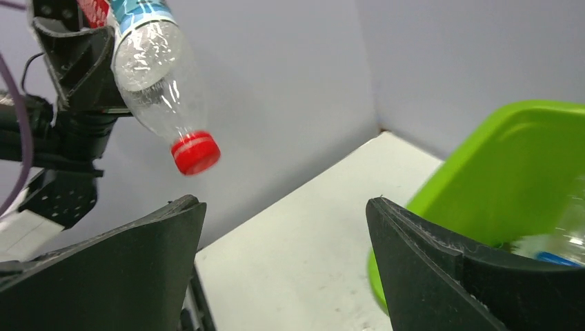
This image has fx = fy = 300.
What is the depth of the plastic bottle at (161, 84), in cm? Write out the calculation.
Physical size ≈ 6.2 cm
Edges: (121, 95), (198, 75)
Apparent size = √((198 - 121)² + (95 - 75)²) = 80 px
Distance = focal length · physical size / apparent size = 300 · 6.2 / 80 = 23.2 cm
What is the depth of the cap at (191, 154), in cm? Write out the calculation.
Physical size ≈ 3.3 cm
Edges: (175, 163), (215, 143)
Apparent size = √((215 - 175)² + (163 - 143)²) = 45 px
Distance = focal length · physical size / apparent size = 300 · 3.3 / 45 = 22.0 cm
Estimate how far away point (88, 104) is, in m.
0.268
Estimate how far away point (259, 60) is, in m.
0.712
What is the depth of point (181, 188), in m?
0.767
